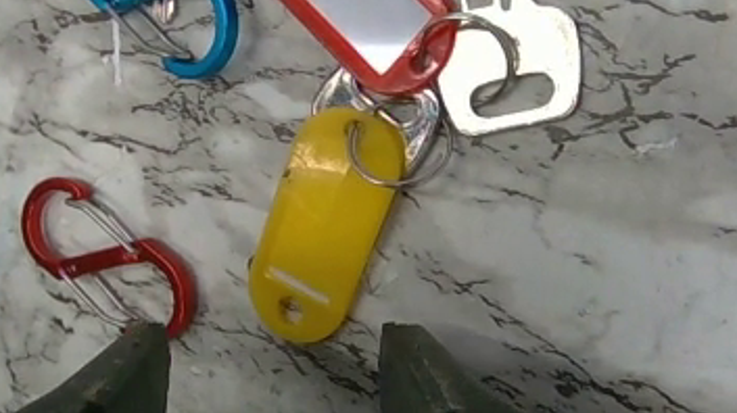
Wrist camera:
Would choosing the red clip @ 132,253 be an error if the request was for whichever of the red clip and the yellow key tag @ 328,213 is further right in the image?
1: no
2: yes
2
If the yellow key tag @ 328,213 is to end up where the red clip is now, must it go right or left in the camera view?
1: left
2: right
1
